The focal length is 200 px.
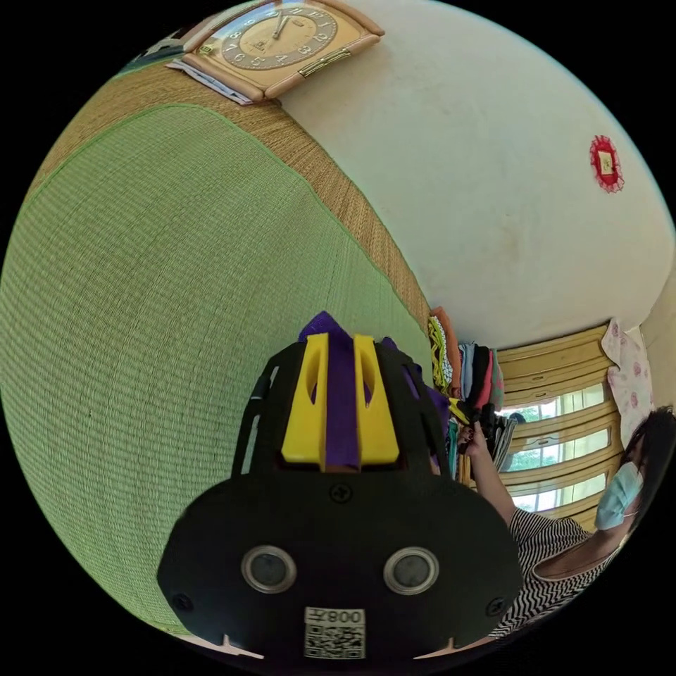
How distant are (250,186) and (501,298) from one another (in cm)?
135.5

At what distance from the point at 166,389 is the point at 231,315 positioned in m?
0.111

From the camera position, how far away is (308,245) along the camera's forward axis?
0.341m

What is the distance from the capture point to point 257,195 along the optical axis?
0.262m

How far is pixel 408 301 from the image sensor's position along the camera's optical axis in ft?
2.464

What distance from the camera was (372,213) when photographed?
2.155ft

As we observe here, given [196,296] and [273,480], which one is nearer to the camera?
[273,480]

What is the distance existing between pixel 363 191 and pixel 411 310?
1.671 ft

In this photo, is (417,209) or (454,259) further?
(454,259)

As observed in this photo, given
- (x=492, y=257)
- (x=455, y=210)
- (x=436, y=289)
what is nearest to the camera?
(x=455, y=210)

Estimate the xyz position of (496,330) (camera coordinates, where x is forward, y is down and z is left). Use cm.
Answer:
(125.7, -10.8, -121.0)

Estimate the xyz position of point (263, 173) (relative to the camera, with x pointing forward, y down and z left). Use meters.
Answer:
(0.275, -0.323, 0.147)

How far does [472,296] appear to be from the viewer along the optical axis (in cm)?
100.4

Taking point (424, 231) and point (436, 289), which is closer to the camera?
point (424, 231)

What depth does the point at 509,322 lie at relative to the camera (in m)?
1.154

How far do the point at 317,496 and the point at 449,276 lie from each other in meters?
1.124

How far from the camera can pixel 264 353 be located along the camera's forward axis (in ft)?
0.784

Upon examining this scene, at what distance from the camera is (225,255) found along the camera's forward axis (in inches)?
8.46

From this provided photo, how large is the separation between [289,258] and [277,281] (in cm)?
5.6

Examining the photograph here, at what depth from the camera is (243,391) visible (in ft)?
0.680

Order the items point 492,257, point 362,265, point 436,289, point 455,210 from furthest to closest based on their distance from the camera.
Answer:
point 436,289 > point 492,257 > point 455,210 > point 362,265

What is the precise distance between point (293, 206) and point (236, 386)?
0.339 m

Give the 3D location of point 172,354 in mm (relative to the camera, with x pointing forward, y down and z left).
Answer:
(155, 10, 166)
